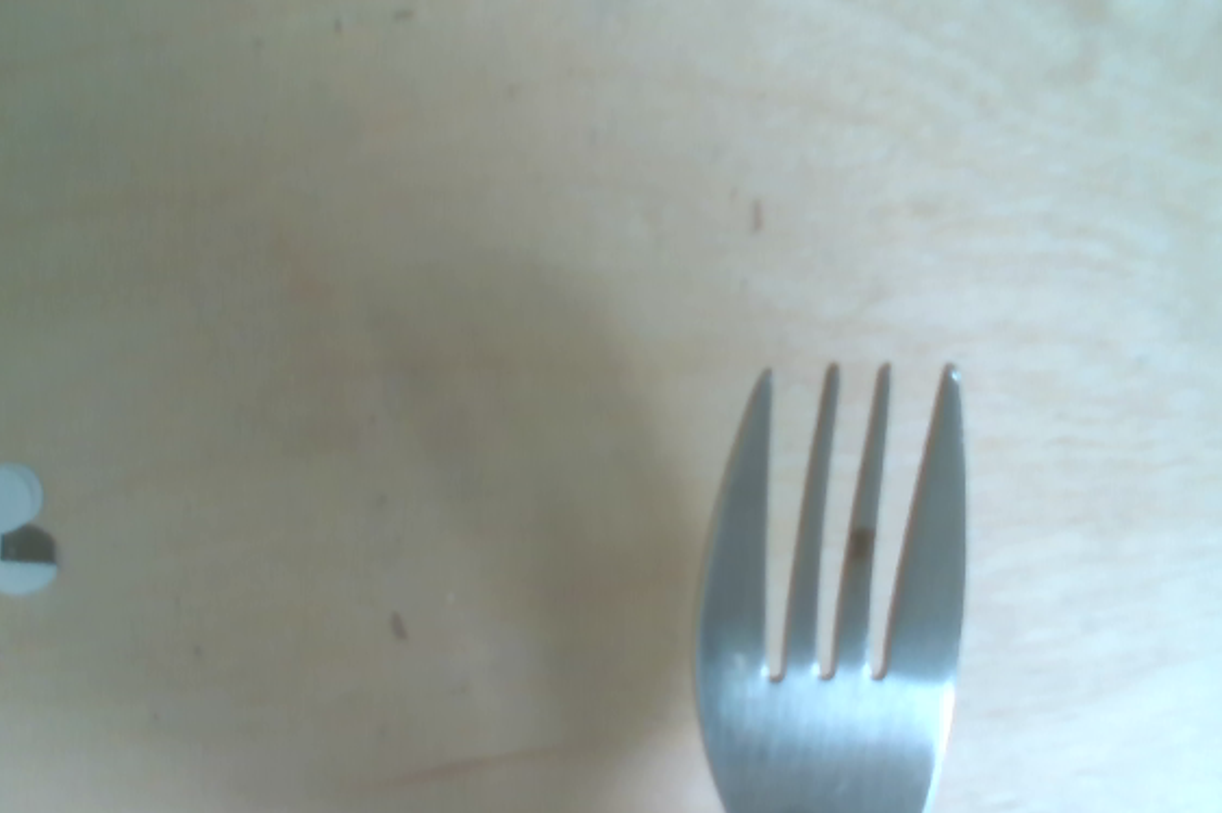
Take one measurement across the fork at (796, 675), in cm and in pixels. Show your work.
Physical size ≈ 2.7 cm
Opposite edges: (697, 668), (953, 686)
Apparent size = √((953 − 697)² + (686 − 668)²) = 257 px
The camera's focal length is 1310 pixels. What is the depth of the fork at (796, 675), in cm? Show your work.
Distance = focal length × physical size / apparent size = 1310 × 2.7 / 257 = 13.8 cm
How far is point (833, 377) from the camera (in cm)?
15.8
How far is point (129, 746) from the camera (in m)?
0.16
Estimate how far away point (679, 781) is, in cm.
16.6
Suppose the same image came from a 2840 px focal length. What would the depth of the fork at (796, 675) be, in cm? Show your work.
Distance = focal length × physical size / apparent size = 2840 × 2.7 / 257 = 29.8 cm
